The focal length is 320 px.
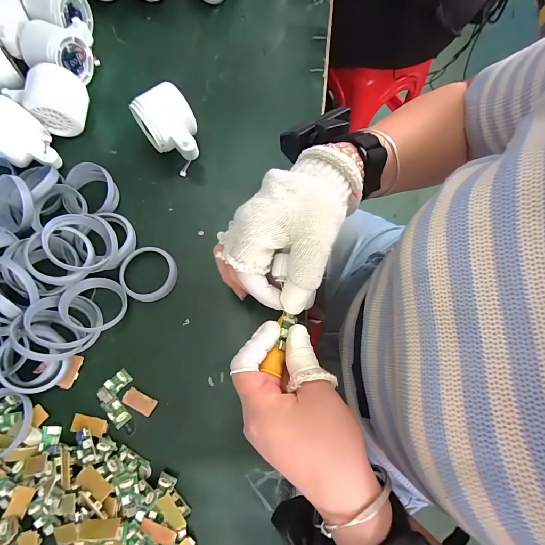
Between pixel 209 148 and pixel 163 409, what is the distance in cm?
29.7

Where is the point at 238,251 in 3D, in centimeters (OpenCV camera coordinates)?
(-2.6, -1.5, 24.9)

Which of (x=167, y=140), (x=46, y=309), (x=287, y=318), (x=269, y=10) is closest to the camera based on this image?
(x=287, y=318)

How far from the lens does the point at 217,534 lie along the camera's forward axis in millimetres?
276

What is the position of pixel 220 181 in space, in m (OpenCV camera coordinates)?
(-0.061, -0.106, 0.391)

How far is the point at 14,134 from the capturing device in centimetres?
36.7

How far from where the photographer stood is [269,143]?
1.334 ft

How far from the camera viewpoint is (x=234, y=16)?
0.466 metres

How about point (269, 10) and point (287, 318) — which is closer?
point (287, 318)

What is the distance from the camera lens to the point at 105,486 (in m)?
0.275

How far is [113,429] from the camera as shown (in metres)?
0.296

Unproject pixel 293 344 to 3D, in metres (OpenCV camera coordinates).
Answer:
(0.016, 0.056, 0.243)

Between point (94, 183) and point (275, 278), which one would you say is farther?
point (94, 183)

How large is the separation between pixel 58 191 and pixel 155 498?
0.332 meters

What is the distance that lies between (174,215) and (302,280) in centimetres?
20.5

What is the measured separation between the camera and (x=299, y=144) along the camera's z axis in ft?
1.000

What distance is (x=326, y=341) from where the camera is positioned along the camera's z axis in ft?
1.462

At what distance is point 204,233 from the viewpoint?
0.367 meters

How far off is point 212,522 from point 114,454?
10.8 cm

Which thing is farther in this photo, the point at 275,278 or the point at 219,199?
the point at 219,199

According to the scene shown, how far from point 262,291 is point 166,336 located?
0.135m

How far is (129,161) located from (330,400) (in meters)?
0.362

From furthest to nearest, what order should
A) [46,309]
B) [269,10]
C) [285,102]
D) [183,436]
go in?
1. [269,10]
2. [285,102]
3. [46,309]
4. [183,436]
